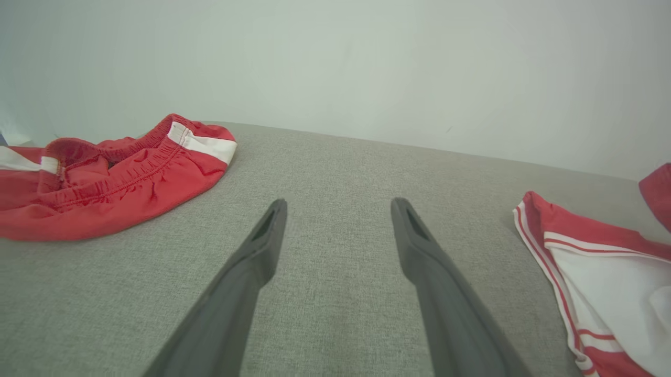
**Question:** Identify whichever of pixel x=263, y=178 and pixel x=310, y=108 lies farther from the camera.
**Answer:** Pixel x=310, y=108

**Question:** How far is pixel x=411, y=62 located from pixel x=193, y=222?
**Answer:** 0.522 m

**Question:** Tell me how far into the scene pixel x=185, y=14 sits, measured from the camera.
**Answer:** 0.503 m

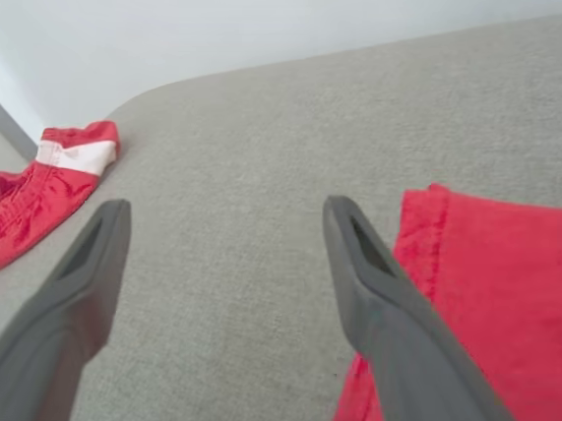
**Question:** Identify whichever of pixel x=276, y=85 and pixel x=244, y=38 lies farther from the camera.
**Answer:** Pixel x=244, y=38

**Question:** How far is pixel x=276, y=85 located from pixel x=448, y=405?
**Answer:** 0.406 m

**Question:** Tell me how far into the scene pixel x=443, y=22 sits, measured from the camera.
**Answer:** 0.552 m

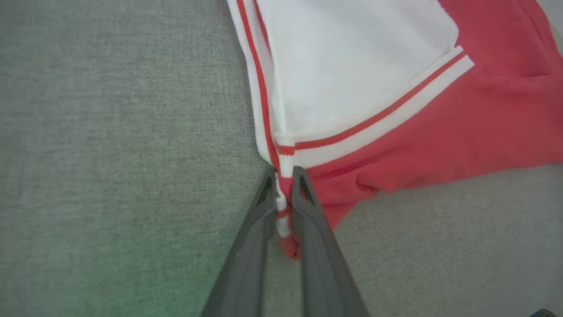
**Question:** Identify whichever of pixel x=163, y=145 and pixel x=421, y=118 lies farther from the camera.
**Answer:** Pixel x=421, y=118

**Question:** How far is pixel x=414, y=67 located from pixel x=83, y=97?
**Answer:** 0.177 m

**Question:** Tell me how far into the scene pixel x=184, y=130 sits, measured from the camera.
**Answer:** 0.094 m

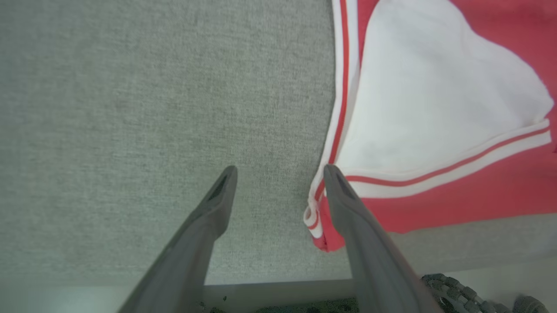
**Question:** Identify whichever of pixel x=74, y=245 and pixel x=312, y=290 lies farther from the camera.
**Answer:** Pixel x=312, y=290

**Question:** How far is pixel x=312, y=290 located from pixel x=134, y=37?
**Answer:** 0.177 m

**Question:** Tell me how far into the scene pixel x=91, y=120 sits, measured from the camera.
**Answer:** 0.101 m

